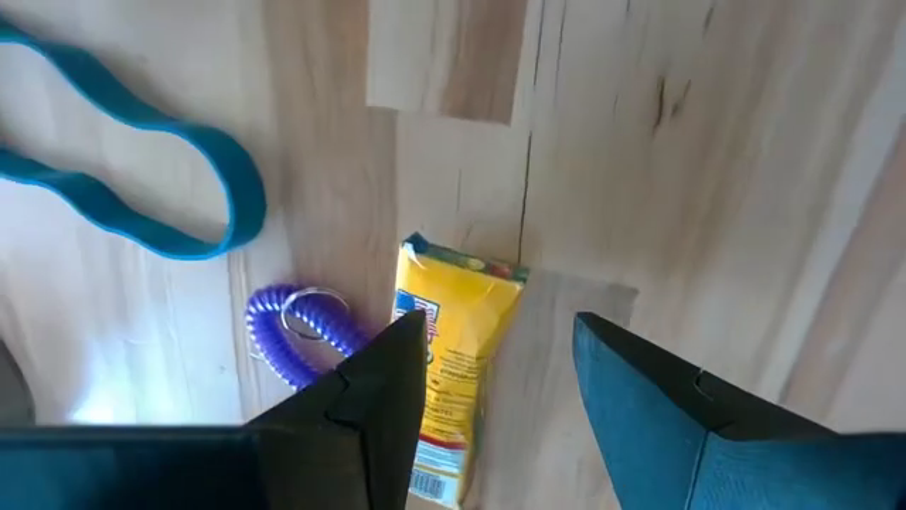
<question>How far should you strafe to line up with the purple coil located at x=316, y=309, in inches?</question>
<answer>My estimate is 2.3 inches left.</answer>
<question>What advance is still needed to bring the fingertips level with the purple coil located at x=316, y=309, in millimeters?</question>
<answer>About 43 millimeters, forward only.</answer>
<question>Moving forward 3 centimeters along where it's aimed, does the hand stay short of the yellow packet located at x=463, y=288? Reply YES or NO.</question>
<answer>NO</answer>
